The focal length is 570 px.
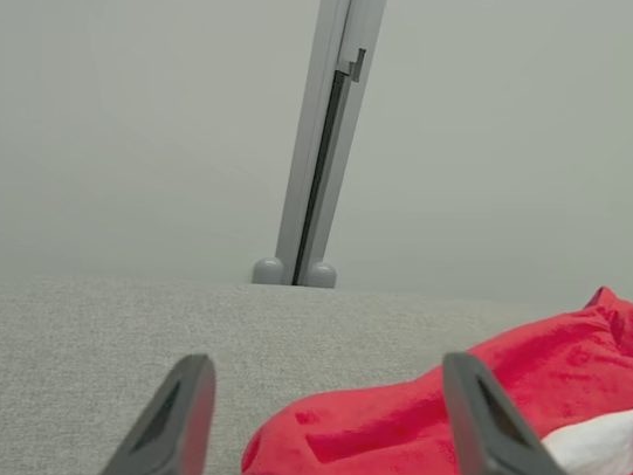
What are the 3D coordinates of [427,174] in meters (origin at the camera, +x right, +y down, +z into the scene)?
(0.141, -0.077, 0.736)

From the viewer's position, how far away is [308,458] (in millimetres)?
173

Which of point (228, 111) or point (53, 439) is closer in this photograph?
point (53, 439)

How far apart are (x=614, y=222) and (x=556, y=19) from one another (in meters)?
0.316

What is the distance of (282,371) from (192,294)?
0.104 metres

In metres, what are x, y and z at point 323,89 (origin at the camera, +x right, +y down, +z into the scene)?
(0.010, -0.161, 0.671)

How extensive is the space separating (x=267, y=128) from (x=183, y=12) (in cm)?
14.0

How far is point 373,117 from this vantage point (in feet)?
2.270

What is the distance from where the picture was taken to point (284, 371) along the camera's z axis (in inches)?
11.77

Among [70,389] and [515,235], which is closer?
[70,389]

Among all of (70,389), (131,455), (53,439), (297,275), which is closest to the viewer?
(131,455)

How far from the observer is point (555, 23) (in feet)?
2.269

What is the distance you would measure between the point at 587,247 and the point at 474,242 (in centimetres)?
19.2

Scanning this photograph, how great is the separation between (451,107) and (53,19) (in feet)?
1.400

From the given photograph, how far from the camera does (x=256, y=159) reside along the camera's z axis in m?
0.683

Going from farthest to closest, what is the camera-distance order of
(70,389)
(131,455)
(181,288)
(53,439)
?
(181,288)
(70,389)
(53,439)
(131,455)

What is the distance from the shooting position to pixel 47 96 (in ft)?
1.984

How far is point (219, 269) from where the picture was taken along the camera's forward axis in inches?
28.60

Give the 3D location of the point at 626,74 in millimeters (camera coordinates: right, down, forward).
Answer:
(391, -205, 740)

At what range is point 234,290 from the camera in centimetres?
39.5

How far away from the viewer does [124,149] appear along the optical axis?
2.108 ft

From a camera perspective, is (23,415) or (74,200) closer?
(23,415)

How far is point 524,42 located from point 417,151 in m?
0.170
